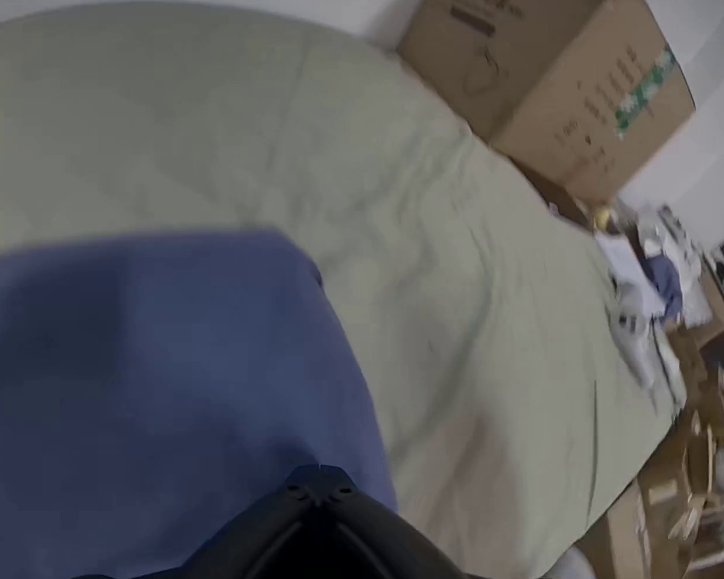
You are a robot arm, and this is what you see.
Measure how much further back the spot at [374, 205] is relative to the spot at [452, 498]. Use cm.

approx. 11.7 centimeters

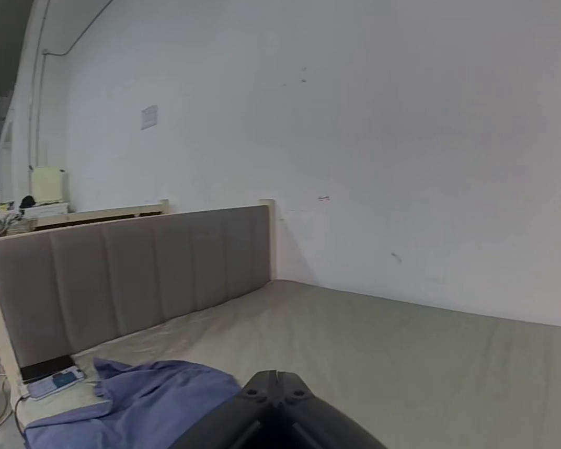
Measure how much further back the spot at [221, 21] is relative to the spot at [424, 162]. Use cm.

approx. 49.8 centimeters

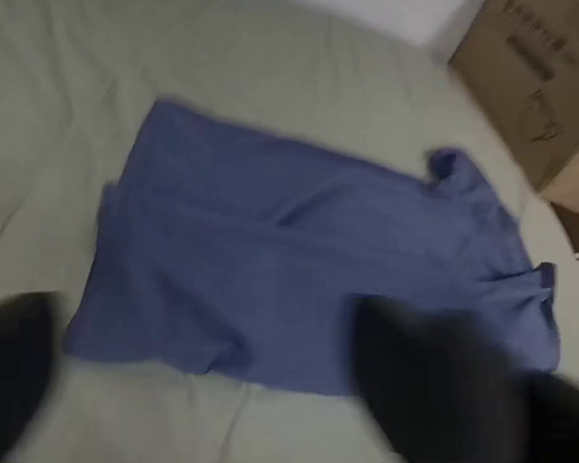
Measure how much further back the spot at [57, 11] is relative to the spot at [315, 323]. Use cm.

approx. 8.5 centimeters

